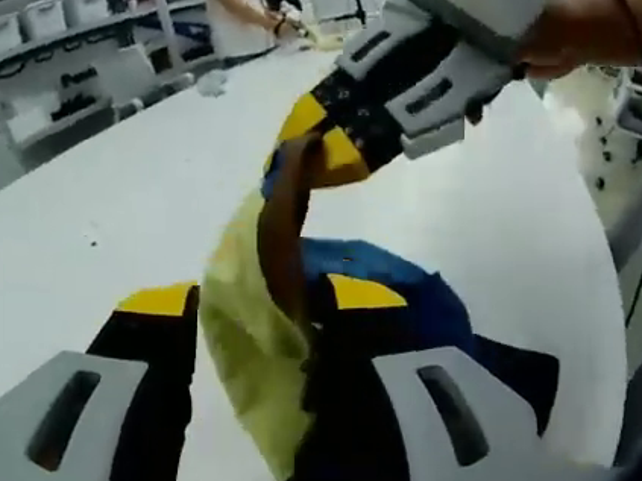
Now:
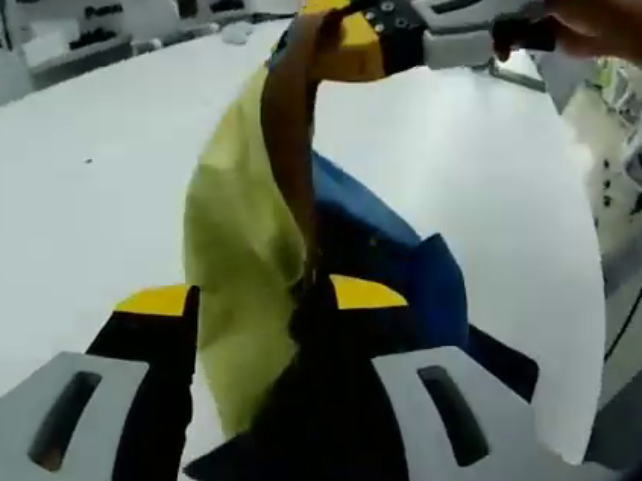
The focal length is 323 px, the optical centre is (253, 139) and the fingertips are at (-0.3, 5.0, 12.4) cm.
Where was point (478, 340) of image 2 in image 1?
[484, 347]
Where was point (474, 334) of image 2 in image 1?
[479, 342]
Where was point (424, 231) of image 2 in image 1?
[424, 263]
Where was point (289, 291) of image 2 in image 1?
[298, 368]
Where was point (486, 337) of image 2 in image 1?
[493, 343]
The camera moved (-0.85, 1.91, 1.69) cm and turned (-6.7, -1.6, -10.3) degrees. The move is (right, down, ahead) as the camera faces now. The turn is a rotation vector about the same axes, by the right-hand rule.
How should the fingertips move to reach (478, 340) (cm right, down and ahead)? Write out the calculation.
In image 1: (484, 347)
Lens distortion: too large to triangulate
Depth by eye ≈ 13.1 cm
Right of the camera ≈ 13.8 cm
Down from the camera ≈ 12.3 cm
From the fingertips = (right, down, depth) - fingertips = (13.8, 12.3, 13.1) - (-0.3, 5.0, 12.4) = (14.1, 7.3, 0.7) cm
Would closing now pinch that exact spot? no
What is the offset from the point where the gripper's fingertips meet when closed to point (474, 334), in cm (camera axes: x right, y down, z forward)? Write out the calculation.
In image 1: (479, 342)
Lens distortion: too large to triangulate
Depth by eye ≈ 13.6 cm
Right of the camera ≈ 13.7 cm
Down from the camera ≈ 12.1 cm
From the fingertips = (right, down, depth) - fingertips = (13.7, 12.1, 13.6) - (-0.3, 5.0, 12.4) = (14.0, 7.1, 1.2) cm
Would closing now pinch that exact spot? no
